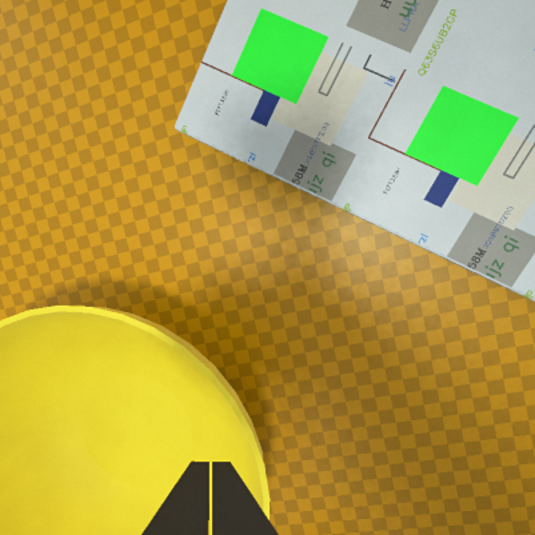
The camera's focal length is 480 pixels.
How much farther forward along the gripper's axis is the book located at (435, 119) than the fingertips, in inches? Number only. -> 5.3
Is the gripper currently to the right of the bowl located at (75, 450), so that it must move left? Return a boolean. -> true
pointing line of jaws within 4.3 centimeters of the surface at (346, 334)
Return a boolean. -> false
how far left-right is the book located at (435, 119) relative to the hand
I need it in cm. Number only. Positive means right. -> +10.9
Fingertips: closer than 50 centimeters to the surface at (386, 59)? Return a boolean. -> true
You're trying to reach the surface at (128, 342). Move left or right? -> left
